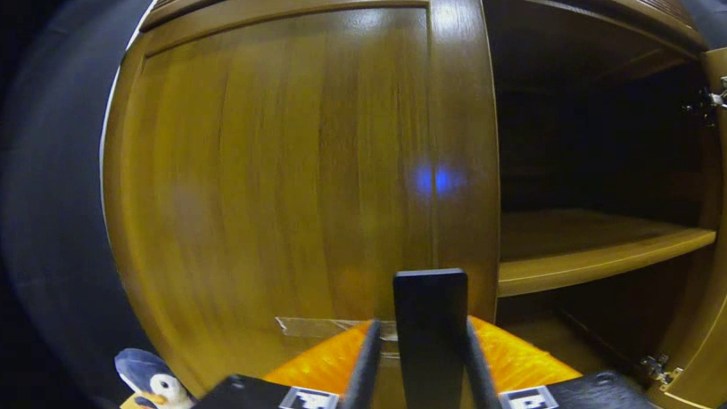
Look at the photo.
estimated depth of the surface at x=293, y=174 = 13.5 centimetres.
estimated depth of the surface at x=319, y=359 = 9.9 centimetres.
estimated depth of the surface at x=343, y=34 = 12.6 centimetres.
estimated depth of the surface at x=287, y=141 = 13.4 centimetres.
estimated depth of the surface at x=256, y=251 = 14.4 centimetres.
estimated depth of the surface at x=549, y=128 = 41.8 centimetres.
